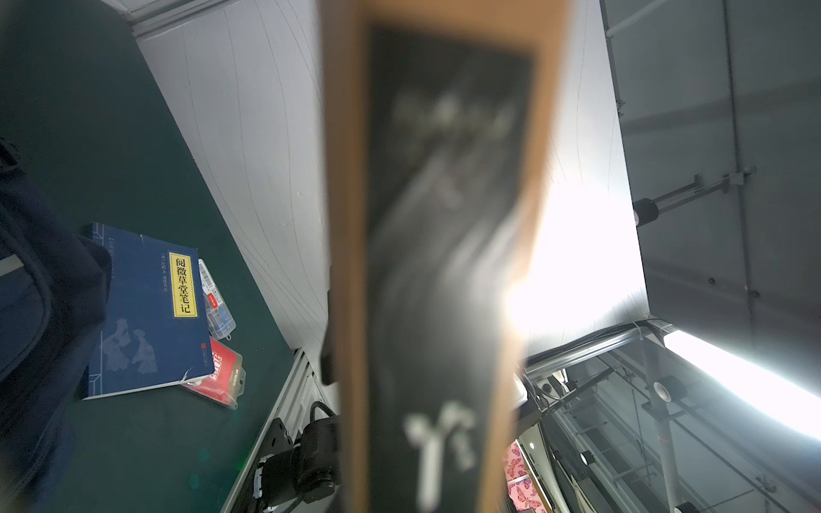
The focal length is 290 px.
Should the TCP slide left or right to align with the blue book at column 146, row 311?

Left.

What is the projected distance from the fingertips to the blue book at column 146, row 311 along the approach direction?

22.6 centimetres.

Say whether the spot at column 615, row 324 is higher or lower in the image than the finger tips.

Higher.

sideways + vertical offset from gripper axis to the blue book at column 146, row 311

Left by 31.6 centimetres; down by 13.4 centimetres.

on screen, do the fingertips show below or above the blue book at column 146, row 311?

Below.

